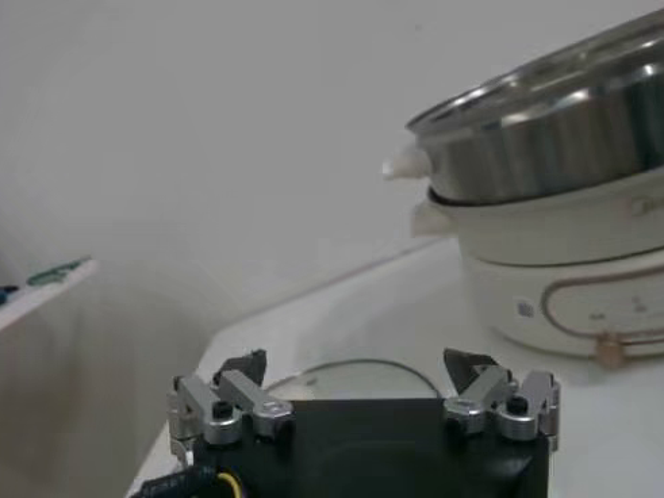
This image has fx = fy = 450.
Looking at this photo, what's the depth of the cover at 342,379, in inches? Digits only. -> 19
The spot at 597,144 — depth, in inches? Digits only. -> 11
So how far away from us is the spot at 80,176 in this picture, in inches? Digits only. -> 29
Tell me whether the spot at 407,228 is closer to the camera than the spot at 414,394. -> No.
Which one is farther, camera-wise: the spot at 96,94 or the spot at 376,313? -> spot at 96,94
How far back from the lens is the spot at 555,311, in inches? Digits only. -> 14
